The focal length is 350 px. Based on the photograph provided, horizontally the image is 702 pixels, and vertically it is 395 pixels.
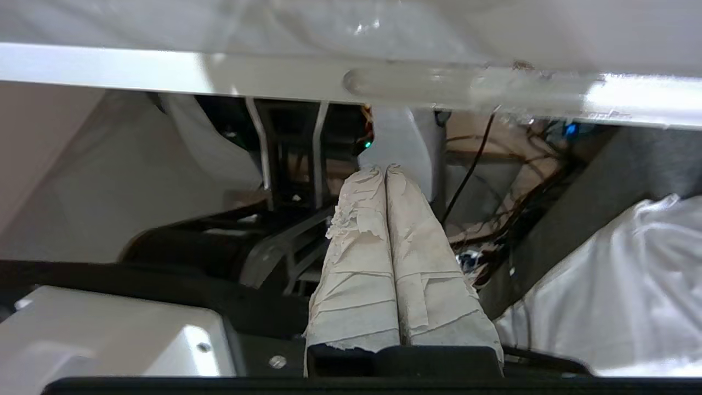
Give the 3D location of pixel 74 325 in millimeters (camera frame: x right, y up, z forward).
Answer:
(-235, -106, 294)

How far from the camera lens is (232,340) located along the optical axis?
30.2cm

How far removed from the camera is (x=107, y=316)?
0.30 m

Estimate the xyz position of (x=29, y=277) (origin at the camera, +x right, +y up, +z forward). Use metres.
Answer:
(-0.327, -0.079, 0.351)

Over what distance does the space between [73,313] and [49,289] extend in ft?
0.17

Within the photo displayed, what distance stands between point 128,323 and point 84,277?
0.10m

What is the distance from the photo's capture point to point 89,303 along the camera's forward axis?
1.028 ft

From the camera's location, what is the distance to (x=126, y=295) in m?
0.33

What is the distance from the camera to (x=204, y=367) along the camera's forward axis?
304mm

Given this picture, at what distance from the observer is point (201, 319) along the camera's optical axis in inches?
11.76

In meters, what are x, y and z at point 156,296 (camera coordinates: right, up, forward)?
(-0.181, -0.089, 0.321)

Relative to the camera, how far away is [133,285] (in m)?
0.33

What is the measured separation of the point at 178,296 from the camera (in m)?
0.32

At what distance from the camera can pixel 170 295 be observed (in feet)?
1.05

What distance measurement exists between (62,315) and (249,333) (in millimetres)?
166
